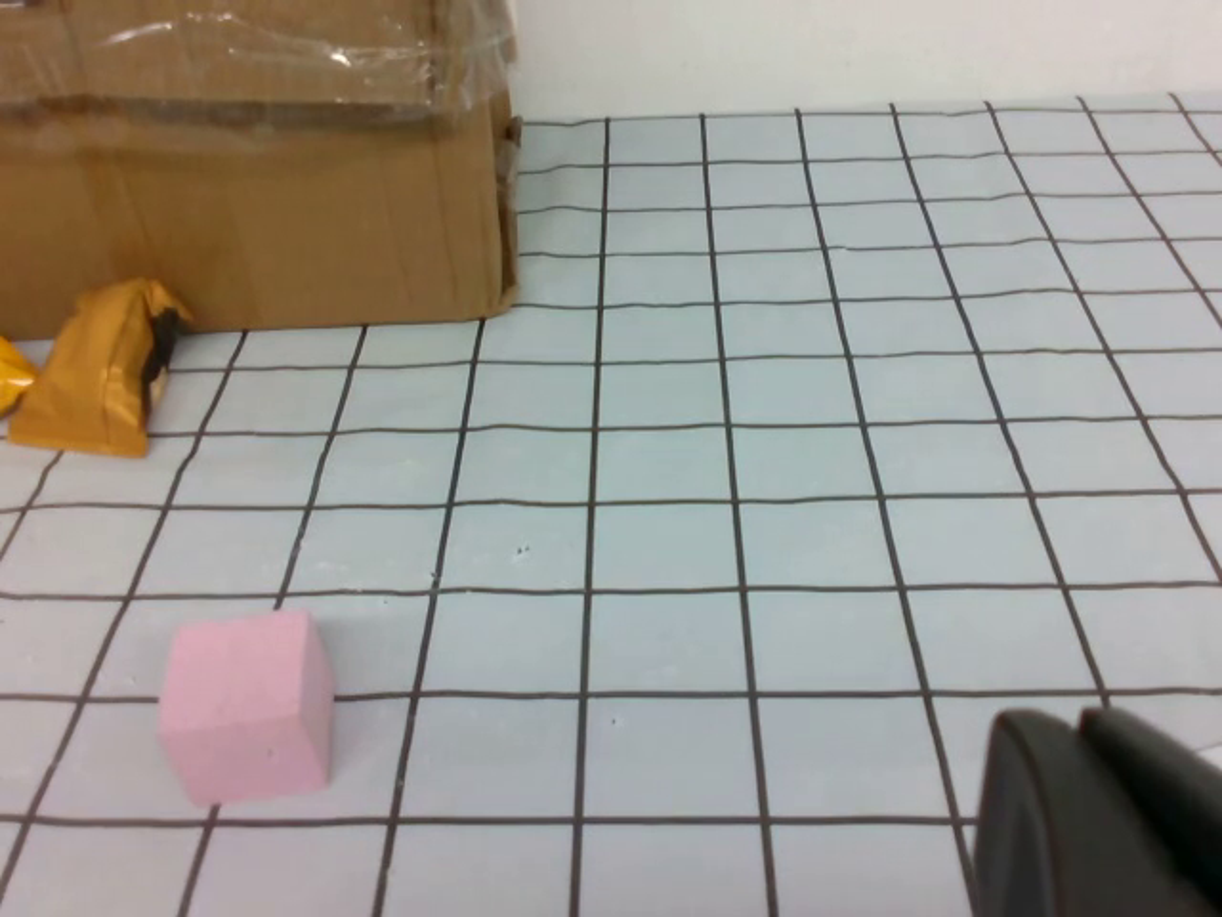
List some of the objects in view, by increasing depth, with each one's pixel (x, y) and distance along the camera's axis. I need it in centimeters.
1. pink cube: [247, 703], 31.2 cm
2. orange snack packet: [100, 383], 41.6 cm
3. brown cardboard box: [264, 193], 43.5 cm

